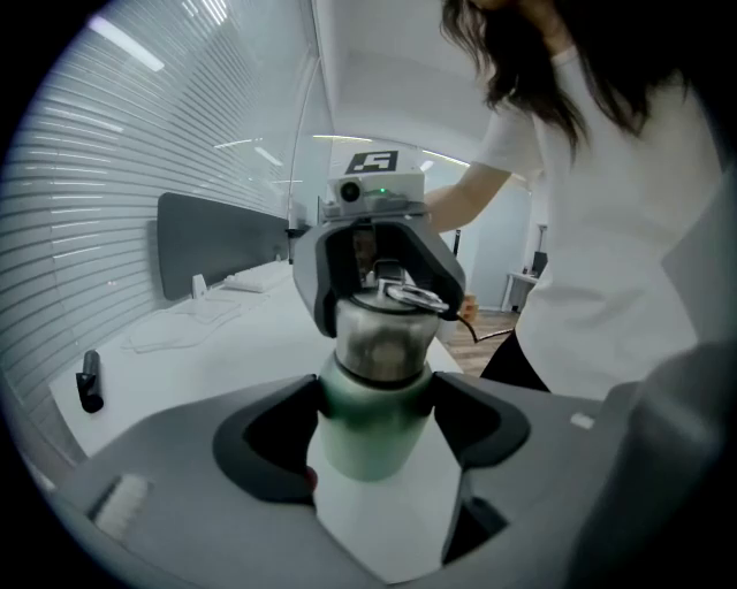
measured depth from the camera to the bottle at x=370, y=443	3.4 in
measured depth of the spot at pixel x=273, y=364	7.9 in
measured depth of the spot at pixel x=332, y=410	3.5 in
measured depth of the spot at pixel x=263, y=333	10.3 in
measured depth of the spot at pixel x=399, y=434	3.4 in
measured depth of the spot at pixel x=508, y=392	2.5 in
